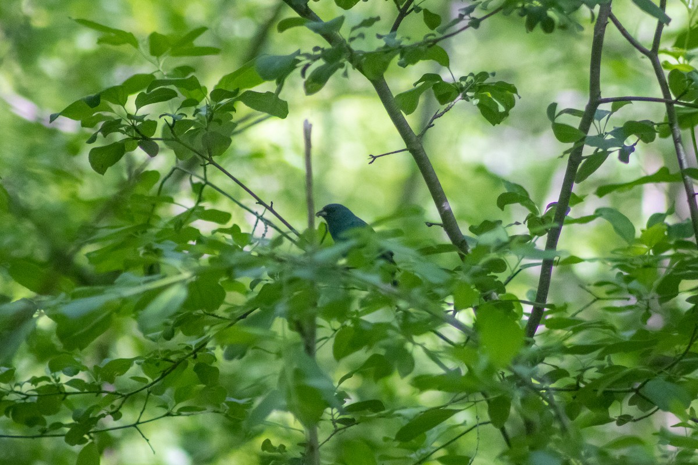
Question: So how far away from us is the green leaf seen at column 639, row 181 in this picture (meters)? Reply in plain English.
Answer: The green leaf seen at column 639, row 181 has a depth from the camera of 1.355 meters.

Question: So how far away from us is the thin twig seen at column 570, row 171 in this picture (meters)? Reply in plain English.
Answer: The thin twig seen at column 570, row 171 has a depth from the camera of 1.363 meters.

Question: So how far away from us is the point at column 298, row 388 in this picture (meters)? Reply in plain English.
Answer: The point at column 298, row 388 has a depth from the camera of 0.912 meters.

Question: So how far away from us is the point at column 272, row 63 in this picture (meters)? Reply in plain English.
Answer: The point at column 272, row 63 has a depth from the camera of 1.138 meters.

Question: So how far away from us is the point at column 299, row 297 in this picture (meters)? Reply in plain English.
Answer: The point at column 299, row 297 has a depth from the camera of 0.981 meters.

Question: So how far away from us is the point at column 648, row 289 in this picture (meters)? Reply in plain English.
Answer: The point at column 648, row 289 has a depth from the camera of 1.330 meters.

